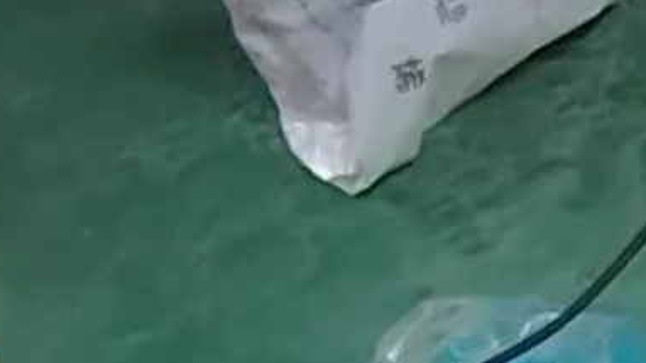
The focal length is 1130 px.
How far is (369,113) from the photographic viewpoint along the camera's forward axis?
4.648 feet

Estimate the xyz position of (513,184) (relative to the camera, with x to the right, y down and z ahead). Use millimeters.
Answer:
(265, 5, 1571)

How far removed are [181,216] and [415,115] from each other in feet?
1.402

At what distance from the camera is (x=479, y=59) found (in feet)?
4.590

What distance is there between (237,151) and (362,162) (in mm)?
263

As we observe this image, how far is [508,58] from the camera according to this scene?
4.594 feet

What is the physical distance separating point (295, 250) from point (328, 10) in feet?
1.075

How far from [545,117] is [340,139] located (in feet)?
0.991

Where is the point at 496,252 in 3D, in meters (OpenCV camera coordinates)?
(0.221, 0.091, 1.440)

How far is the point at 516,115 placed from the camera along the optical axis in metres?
1.606

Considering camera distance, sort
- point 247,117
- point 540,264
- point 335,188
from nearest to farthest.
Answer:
point 540,264, point 335,188, point 247,117

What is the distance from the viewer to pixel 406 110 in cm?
139.2

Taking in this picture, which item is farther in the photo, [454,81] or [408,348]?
[454,81]

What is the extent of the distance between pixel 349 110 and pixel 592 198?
0.355 meters

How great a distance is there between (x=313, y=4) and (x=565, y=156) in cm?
42.0

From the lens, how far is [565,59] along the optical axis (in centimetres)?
166.5

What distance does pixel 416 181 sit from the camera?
5.215 feet

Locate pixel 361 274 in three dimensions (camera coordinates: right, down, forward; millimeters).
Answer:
(47, 115, 1414)

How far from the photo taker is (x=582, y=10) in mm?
1596

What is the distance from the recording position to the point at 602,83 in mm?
1514

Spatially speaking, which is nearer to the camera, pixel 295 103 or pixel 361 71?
pixel 361 71

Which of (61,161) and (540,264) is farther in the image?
(61,161)

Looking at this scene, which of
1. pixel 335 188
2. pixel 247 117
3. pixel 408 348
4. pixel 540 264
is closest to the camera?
pixel 408 348
